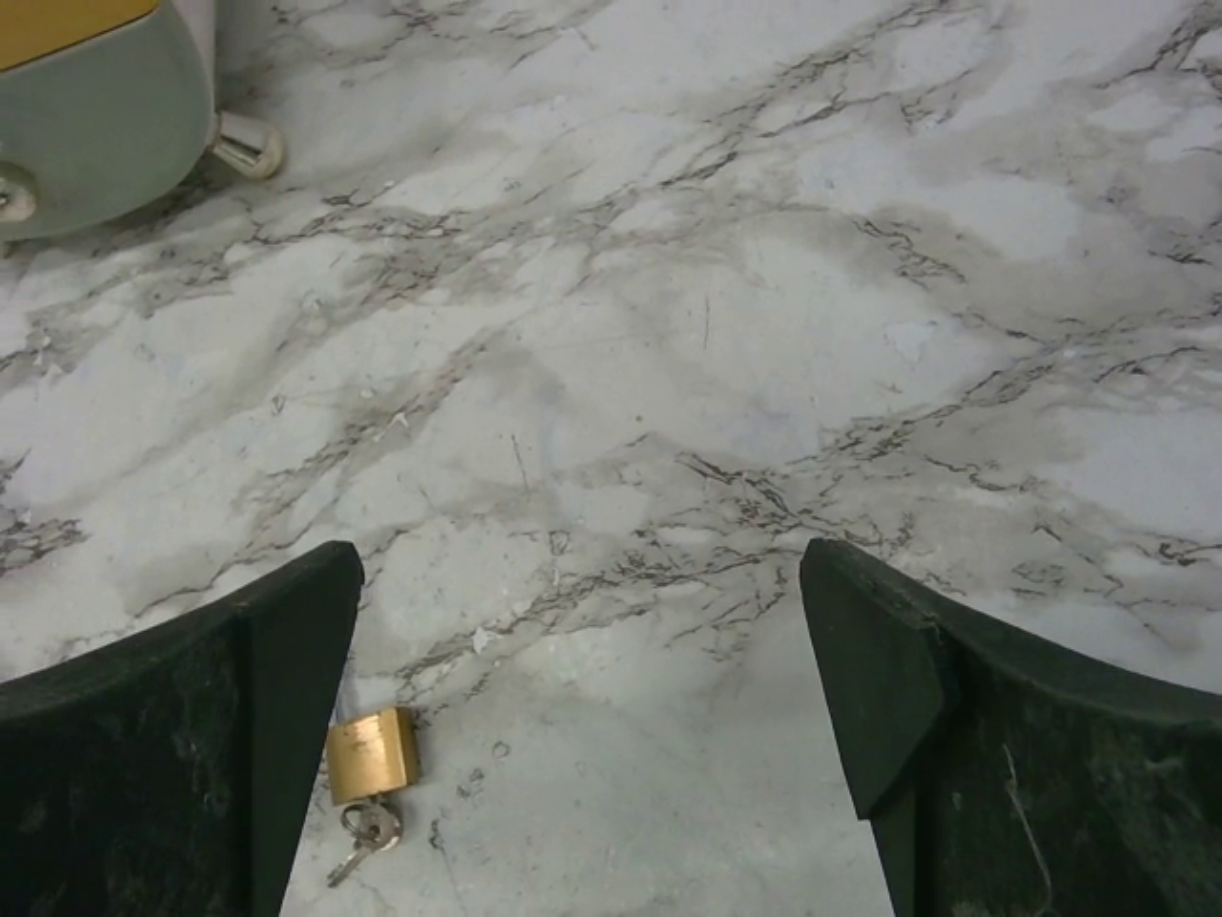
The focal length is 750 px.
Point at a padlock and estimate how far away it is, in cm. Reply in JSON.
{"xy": [371, 749], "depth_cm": 25.0}
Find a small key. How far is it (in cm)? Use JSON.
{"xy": [375, 830], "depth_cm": 24.9}
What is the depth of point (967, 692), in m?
0.085
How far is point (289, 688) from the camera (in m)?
0.116
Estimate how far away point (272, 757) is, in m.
0.110
